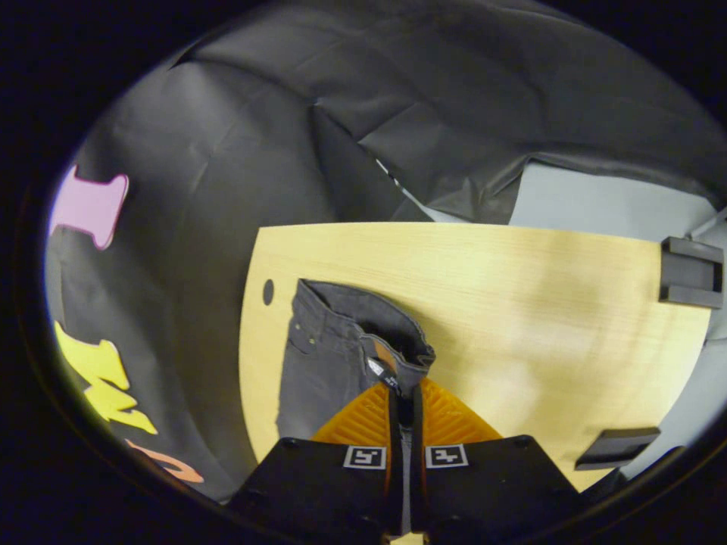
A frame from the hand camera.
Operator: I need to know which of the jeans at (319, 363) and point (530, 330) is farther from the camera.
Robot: the jeans at (319, 363)
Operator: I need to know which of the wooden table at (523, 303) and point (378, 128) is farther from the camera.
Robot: point (378, 128)
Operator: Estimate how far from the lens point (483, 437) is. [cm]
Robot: ~6.6 centimetres
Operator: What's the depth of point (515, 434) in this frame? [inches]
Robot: ~5.2 inches
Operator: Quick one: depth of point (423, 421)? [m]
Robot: ~0.085 metres
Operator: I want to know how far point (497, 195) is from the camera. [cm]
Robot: ~94.2 centimetres
